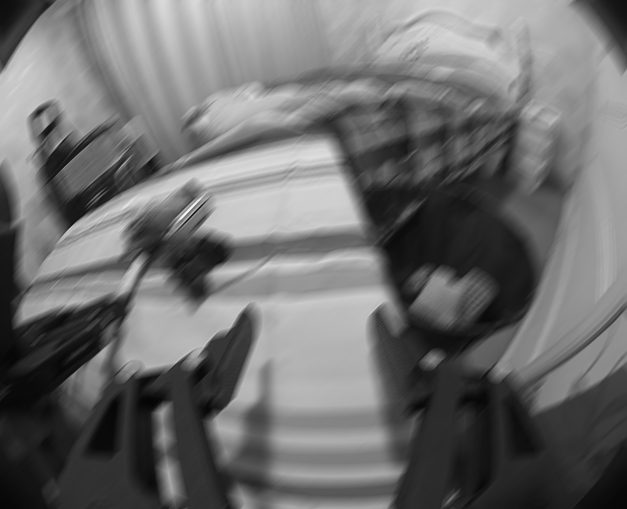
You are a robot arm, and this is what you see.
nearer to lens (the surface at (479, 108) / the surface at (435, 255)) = The surface at (435, 255)
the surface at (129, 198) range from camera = 0.387 meters
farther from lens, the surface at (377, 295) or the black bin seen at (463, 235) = The black bin seen at (463, 235)
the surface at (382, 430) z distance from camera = 0.091 meters
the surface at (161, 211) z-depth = 0.241 meters
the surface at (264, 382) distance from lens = 0.120 meters
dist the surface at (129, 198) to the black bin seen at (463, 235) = 0.634 meters
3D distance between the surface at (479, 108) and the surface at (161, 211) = 1.178 meters
